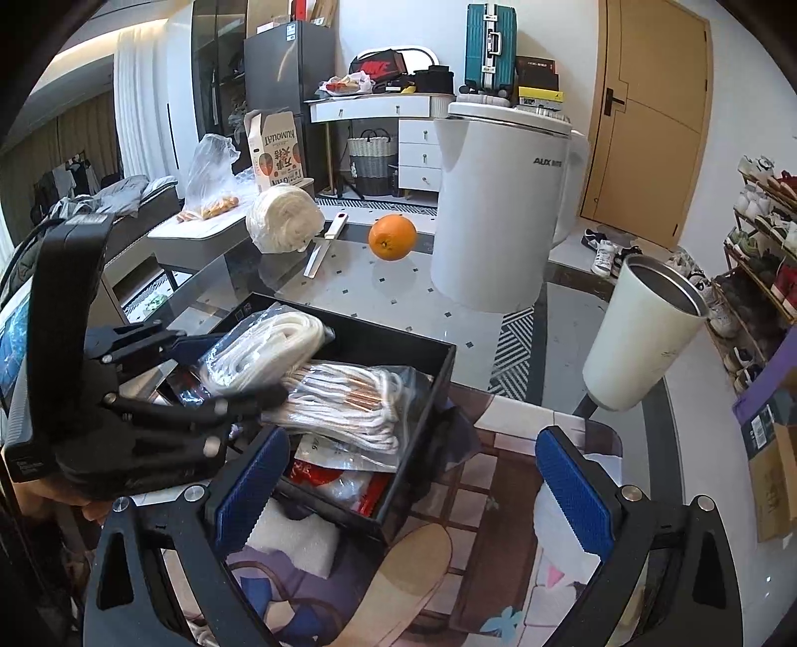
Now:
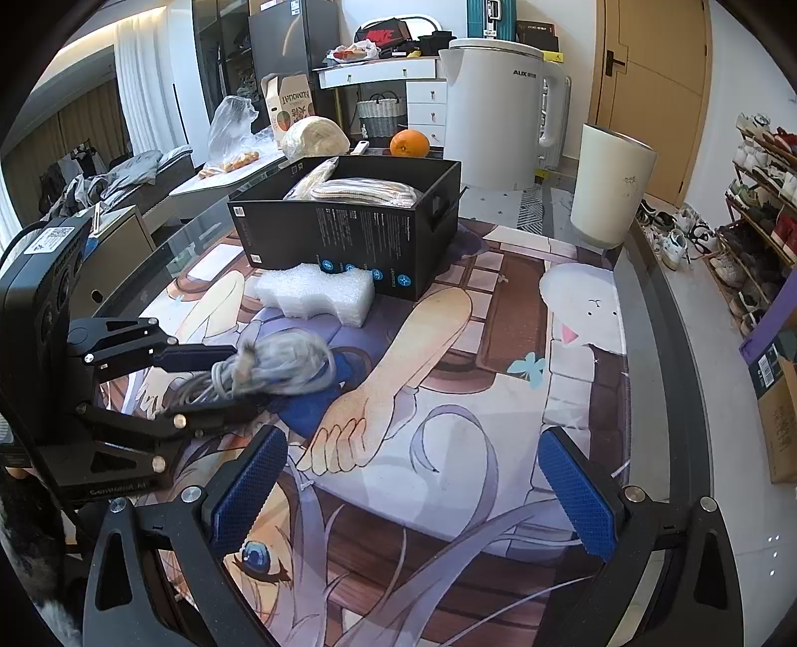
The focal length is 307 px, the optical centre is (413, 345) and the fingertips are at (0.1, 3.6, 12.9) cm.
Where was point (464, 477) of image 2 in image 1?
out of view
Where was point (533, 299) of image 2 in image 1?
[524, 533]
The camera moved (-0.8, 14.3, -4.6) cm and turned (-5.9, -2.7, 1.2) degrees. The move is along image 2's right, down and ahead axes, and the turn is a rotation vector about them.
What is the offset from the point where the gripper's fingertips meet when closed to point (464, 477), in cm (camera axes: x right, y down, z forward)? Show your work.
In image 1: out of view, so can't triangulate
Estimated depth ~ 14.1 cm
Right of the camera ~ 2.5 cm
Down from the camera ~ 6.6 cm
From the fingertips = (right, down, depth) - fingertips = (2.5, 6.6, 14.1) - (0.1, 3.6, 12.9) = (2.4, 3.0, 1.2) cm
Is that point where the fingertips would close? no
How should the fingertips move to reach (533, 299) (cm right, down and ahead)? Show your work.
In image 1: (524, 533)
Lens distortion: too large to triangulate
Estimated depth ~ 22.3 cm
Right of the camera ~ 9.3 cm
Down from the camera ~ -3.6 cm
From the fingertips = (right, down, depth) - fingertips = (9.3, -3.6, 22.3) - (0.1, 3.6, 12.9) = (9.2, -7.2, 9.4) cm
Is that point where the fingertips would close? no
